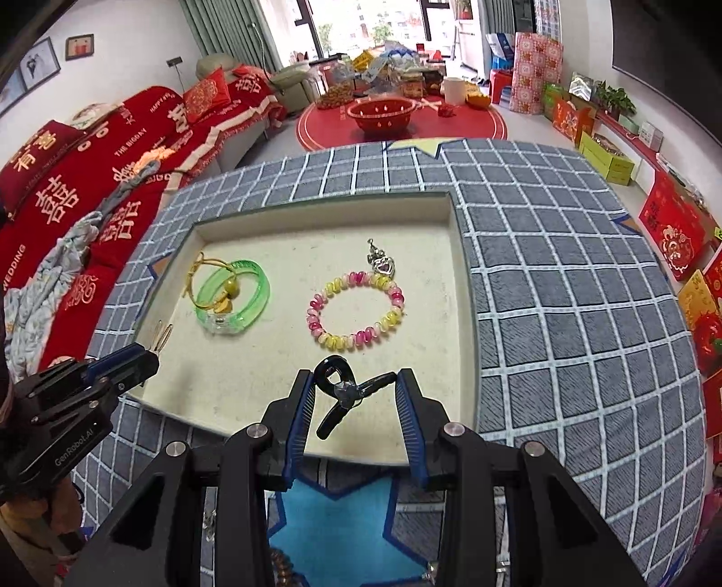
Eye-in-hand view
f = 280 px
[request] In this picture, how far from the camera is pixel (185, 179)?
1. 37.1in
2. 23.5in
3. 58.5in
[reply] 1
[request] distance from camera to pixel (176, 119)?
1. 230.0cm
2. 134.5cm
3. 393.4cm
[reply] 2
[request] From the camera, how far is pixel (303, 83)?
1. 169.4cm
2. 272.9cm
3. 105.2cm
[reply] 1
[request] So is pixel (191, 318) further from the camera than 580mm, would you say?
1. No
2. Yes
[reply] 1
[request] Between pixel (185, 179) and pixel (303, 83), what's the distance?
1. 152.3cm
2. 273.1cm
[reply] 1
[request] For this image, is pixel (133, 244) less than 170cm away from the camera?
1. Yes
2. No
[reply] 1
